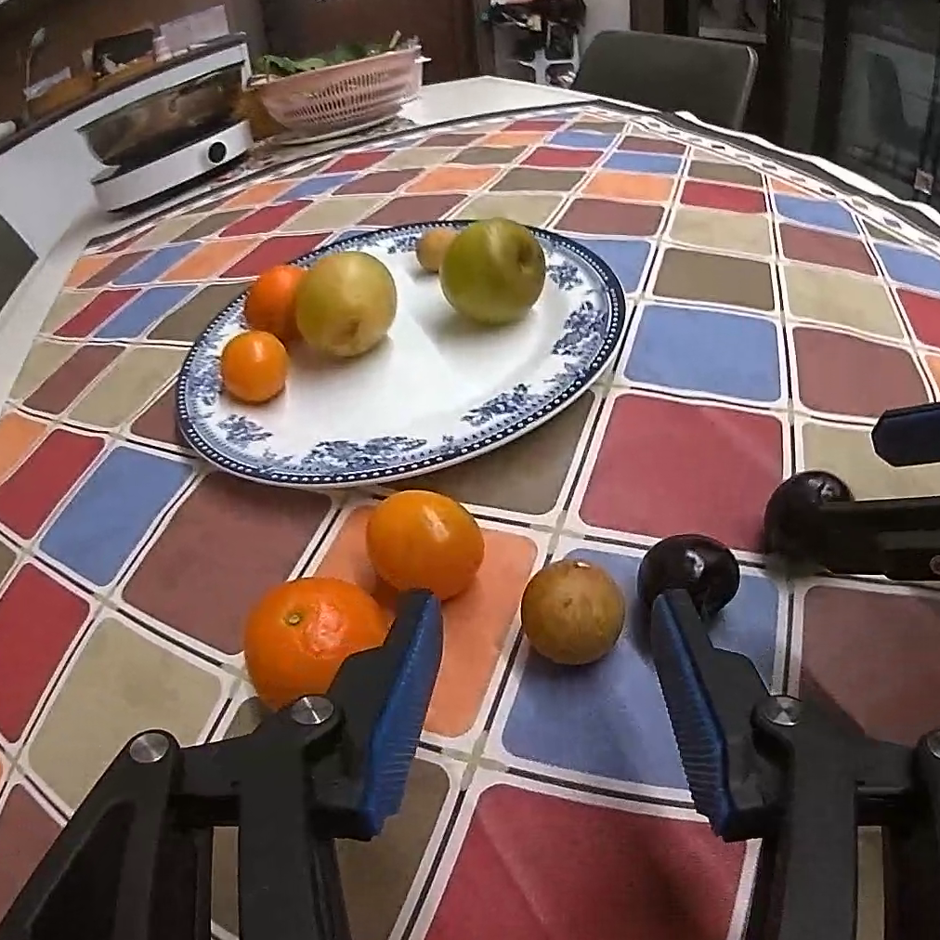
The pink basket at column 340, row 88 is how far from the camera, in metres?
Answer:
About 0.574 m from the camera.
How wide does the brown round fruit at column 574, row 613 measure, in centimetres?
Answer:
Approximately 2.7 cm.
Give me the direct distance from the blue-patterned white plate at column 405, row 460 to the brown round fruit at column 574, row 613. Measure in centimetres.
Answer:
About 8.4 cm.
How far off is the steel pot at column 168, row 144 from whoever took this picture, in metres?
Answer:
0.531 m or so.
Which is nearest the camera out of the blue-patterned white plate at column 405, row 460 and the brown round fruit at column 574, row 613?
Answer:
It's the brown round fruit.
